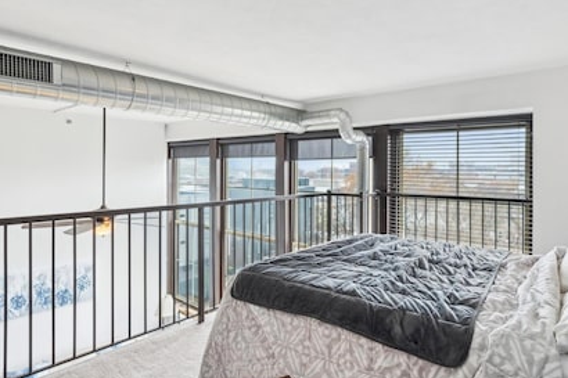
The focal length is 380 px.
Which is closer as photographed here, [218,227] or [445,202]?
[445,202]

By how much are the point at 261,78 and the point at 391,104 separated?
1.47m

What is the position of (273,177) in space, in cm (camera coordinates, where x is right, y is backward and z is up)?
(-13, -534, 17)

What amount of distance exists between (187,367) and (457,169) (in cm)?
302

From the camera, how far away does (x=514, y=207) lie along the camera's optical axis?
3.41 metres

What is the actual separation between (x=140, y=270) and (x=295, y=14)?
4.89m

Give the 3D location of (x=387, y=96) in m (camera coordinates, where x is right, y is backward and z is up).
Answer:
(1.15, -4.02, 1.03)

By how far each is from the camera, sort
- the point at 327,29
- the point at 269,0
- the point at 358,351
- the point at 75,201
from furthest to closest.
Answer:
the point at 75,201 → the point at 327,29 → the point at 269,0 → the point at 358,351

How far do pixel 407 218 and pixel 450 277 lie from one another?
2.30m

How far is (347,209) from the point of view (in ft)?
14.5

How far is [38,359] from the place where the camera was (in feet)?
15.6

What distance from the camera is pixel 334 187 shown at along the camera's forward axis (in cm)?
479

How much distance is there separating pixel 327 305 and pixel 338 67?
2124 mm

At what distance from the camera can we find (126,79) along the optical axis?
288 cm

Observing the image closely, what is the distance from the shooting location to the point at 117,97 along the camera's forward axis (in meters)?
2.84

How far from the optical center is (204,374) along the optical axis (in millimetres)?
1968

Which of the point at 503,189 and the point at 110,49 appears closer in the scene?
the point at 110,49

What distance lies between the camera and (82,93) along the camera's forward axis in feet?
8.78

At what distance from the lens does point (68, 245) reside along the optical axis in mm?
5129

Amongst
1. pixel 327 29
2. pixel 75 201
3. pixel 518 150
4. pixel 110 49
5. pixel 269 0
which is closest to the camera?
pixel 269 0

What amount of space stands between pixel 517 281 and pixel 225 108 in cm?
280

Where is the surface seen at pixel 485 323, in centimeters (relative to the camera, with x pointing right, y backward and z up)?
(73, -133, -48)

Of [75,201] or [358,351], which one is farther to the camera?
[75,201]
